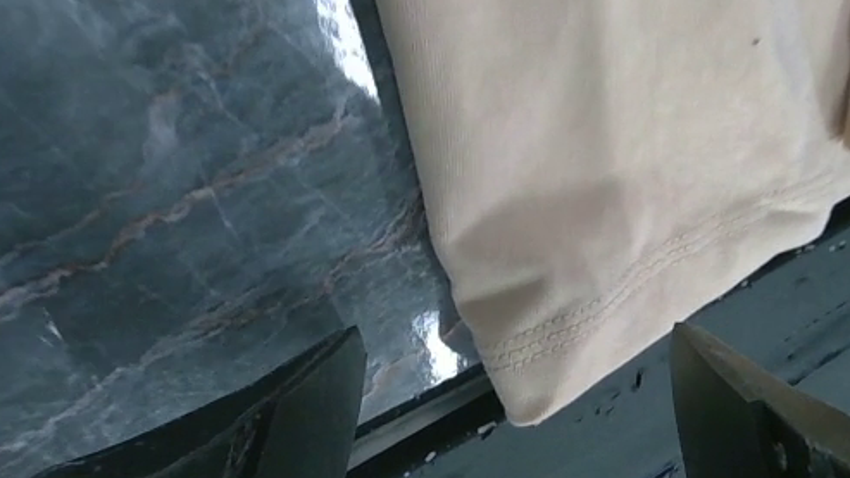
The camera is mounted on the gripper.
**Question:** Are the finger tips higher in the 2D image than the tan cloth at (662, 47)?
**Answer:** no

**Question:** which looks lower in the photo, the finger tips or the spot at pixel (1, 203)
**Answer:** the finger tips

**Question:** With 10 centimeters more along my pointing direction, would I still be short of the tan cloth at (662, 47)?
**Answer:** no

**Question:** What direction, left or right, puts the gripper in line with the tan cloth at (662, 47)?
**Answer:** right

